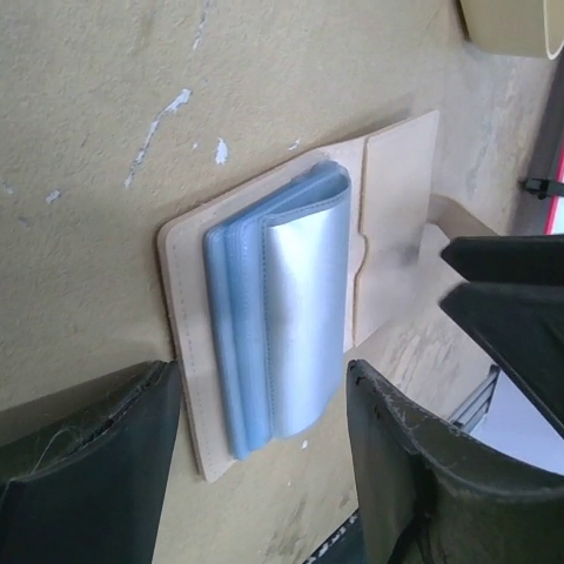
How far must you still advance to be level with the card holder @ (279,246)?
About 3.3 centimeters.
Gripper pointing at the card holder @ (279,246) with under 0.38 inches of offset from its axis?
No.
